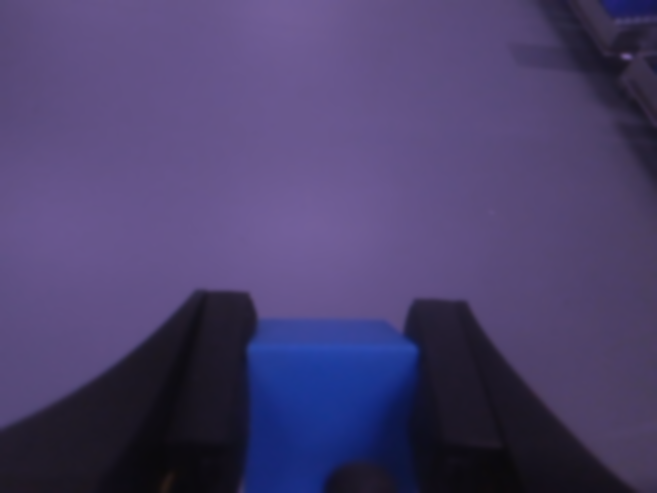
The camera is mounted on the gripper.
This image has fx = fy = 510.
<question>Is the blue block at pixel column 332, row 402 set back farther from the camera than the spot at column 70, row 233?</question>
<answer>nope</answer>
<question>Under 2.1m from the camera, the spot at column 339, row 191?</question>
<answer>yep</answer>
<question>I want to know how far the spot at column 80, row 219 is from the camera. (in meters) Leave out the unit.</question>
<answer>1.25</answer>
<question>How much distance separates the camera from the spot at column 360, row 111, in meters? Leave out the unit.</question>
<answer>1.63</answer>
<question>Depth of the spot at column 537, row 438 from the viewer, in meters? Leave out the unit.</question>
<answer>0.08</answer>
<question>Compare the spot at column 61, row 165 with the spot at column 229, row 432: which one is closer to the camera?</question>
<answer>spot at column 229, row 432</answer>
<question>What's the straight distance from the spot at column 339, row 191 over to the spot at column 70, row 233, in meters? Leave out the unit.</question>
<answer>0.68</answer>
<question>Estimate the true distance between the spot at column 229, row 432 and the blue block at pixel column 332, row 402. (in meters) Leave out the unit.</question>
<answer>0.03</answer>
